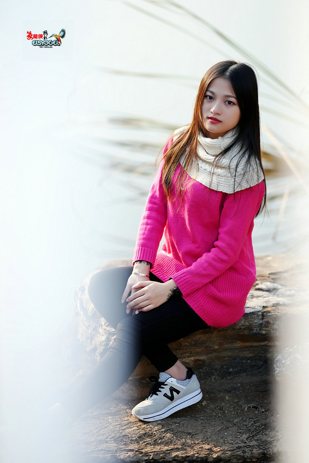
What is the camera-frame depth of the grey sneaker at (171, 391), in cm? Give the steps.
Edge pixels: (131, 412), (198, 380)
Actual size across the view: about 22.3 cm
Size in pixels = sqrt((198 - 131)^2 + (412 - 380)^2) = 74 px
Focal length: about 1730 px
Depth = focal length * actual size / size in pixels = 1730 * 22.3 / 74 = 521.3 cm
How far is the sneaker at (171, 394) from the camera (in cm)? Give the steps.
Edge pixels: (132, 412), (198, 380)
Actual size across the view: about 22.2 cm
Size in pixels = sqrt((198 - 132)^2 + (412 - 380)^2) = 73 px
Depth = focal length * actual size / size in pixels = 1730 * 22.2 / 73 = 526.1 cm
